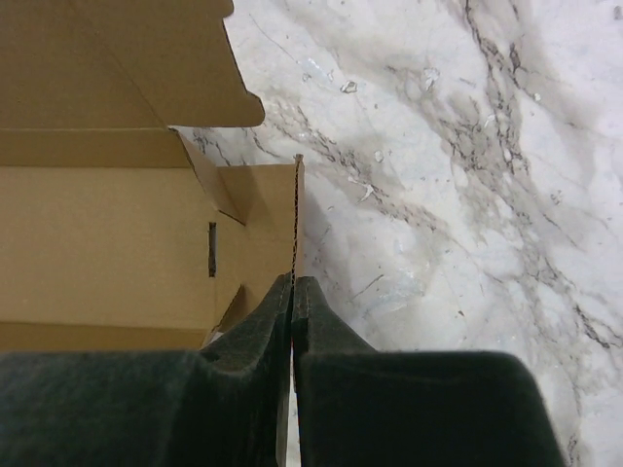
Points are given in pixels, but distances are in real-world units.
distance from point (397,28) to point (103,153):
169 millimetres
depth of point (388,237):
215 millimetres
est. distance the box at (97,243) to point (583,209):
272 millimetres
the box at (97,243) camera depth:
212 millimetres
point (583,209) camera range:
212 millimetres
